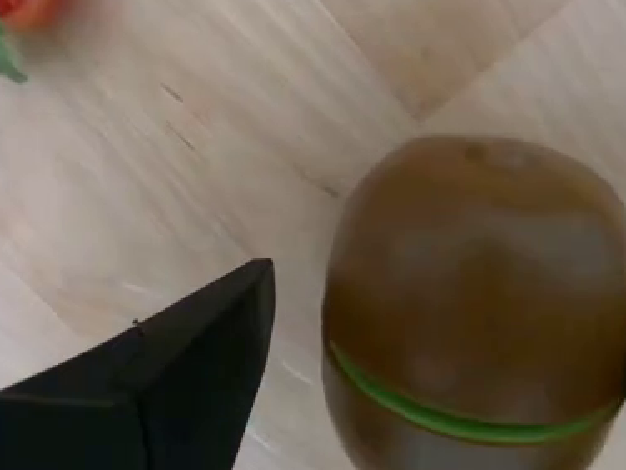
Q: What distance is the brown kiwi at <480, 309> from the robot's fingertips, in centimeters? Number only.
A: 2.4
